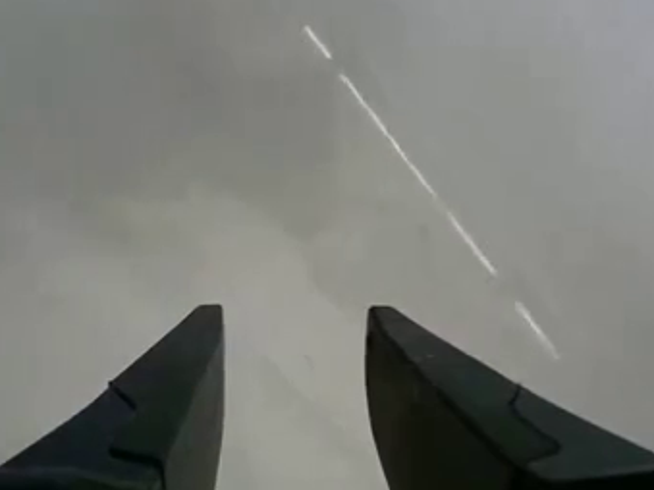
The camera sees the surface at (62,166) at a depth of 6 inches.
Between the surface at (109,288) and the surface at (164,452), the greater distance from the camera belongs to the surface at (109,288).
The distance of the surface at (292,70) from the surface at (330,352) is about 3 inches.
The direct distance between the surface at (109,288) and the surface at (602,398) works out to 7 inches.
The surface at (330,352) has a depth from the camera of 8 inches.
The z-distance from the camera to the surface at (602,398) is 9 inches.
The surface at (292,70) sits 7 inches from the camera.
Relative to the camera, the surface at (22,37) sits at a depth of 6 inches.
